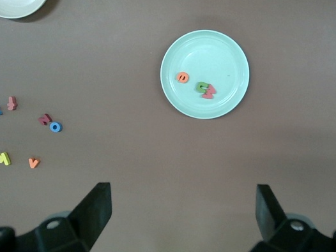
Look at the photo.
**Question:** Measure the width of the green plate at pixel x=229, y=60 from the image. No need to be exact. Reply in plain English.
**Answer:** 20 centimetres or so.

**Question:** distance from camera to the green plate at pixel x=229, y=60? No need to be exact. Reply in plain English.
**Answer:** Roughly 56 centimetres.

